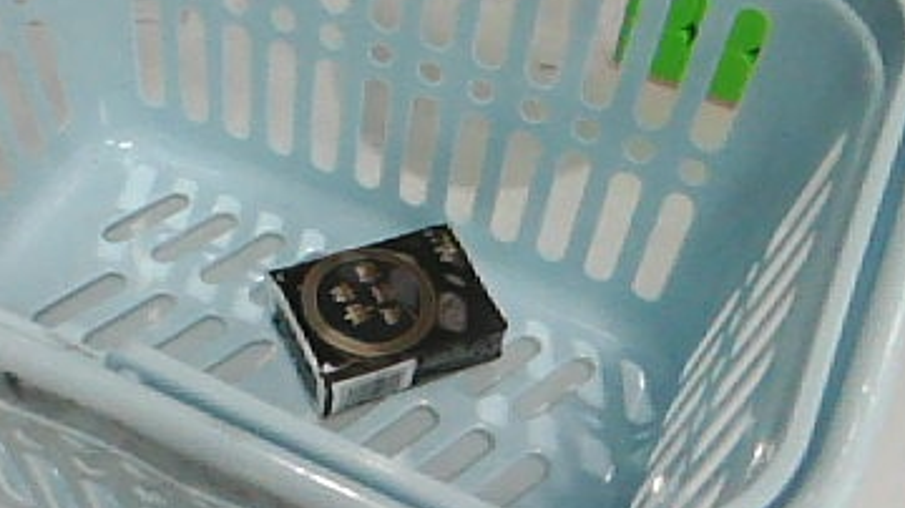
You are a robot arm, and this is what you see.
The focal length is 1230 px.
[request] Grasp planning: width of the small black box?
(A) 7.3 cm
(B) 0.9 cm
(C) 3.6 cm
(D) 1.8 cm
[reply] (A) 7.3 cm
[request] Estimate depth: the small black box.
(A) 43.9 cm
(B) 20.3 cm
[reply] (A) 43.9 cm
